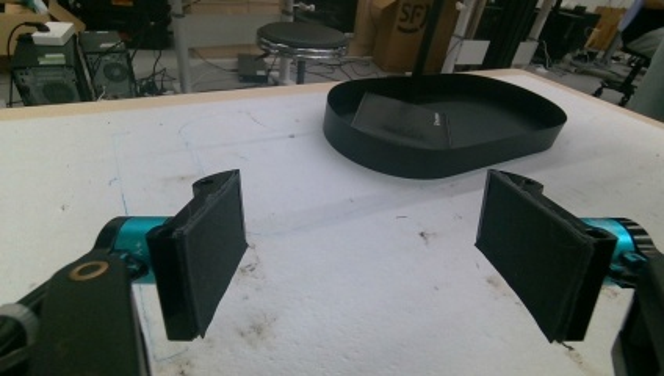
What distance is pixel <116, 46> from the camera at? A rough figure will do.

134 centimeters from the camera.

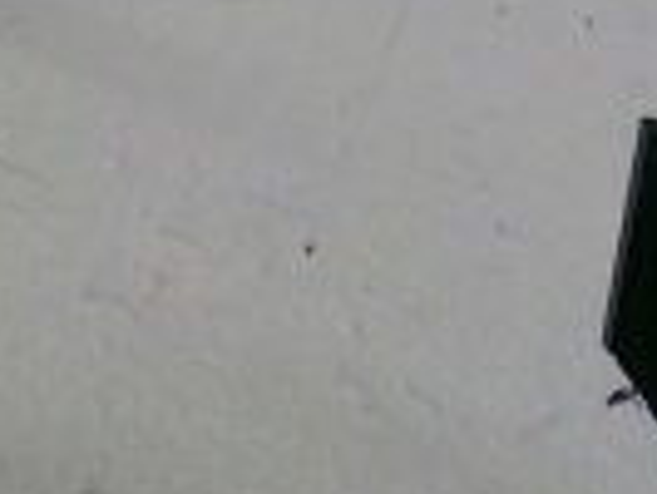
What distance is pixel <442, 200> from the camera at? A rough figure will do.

22 centimeters from the camera.

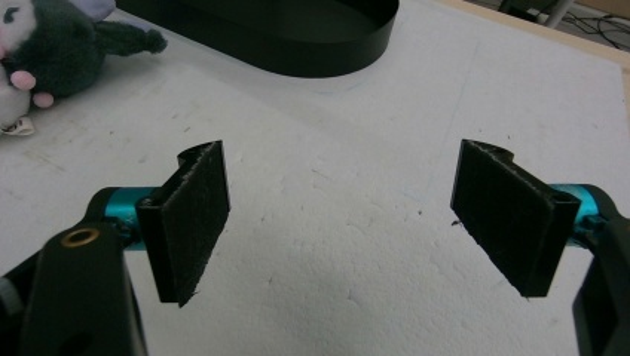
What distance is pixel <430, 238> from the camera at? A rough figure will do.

17 centimeters from the camera.

